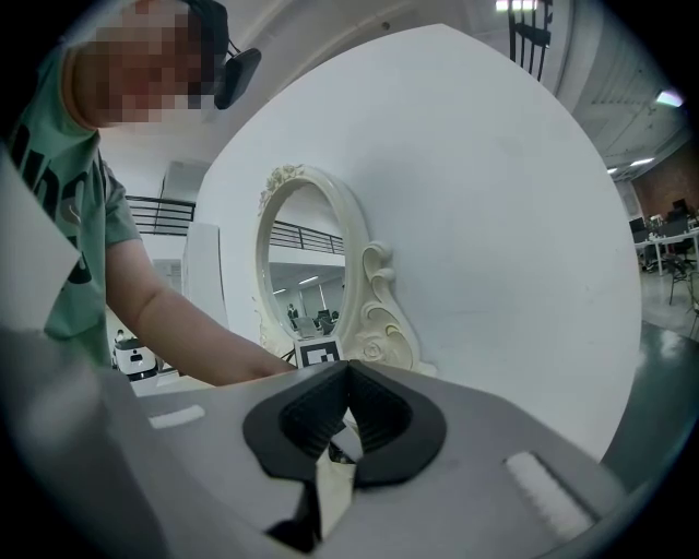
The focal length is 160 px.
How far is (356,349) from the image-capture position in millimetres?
386

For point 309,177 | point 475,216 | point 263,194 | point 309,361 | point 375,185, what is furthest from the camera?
point 263,194

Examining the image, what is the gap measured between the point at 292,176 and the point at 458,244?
526 mm

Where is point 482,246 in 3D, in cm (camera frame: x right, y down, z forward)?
(24.7, -6.1, 25.8)

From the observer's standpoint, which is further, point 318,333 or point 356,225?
point 318,333

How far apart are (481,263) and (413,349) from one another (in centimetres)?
21.4

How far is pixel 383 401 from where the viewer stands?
7.1 centimetres

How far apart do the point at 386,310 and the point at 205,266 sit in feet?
4.436

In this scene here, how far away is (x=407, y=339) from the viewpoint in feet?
1.027

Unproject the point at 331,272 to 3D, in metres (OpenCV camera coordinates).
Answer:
(-0.052, -0.018, 0.458)

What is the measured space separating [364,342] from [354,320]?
0.057 m

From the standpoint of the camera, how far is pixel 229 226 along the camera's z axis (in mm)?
965

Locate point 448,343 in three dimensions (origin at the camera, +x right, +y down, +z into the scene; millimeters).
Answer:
(200, 131, 295)

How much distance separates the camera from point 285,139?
583mm

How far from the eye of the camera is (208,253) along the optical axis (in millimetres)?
1044

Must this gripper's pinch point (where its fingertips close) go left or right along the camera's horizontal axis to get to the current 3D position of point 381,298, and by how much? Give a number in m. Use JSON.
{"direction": "right", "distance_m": 0.075}

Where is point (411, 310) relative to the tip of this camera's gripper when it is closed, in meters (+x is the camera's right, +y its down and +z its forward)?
(0.137, 0.015, 0.230)

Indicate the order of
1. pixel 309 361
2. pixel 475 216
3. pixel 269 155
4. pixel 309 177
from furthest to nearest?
pixel 269 155, pixel 309 177, pixel 475 216, pixel 309 361

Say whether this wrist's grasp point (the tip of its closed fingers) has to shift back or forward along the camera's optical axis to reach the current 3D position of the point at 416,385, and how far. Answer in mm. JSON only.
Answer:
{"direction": "back", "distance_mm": 36}

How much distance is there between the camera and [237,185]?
0.906 m

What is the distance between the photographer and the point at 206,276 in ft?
3.302

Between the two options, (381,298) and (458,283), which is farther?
(381,298)

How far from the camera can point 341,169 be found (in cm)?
41.7

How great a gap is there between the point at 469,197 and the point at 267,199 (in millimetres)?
653

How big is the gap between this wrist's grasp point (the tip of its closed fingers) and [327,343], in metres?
0.126

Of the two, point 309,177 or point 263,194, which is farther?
point 263,194

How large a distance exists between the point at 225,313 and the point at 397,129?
144.5 centimetres
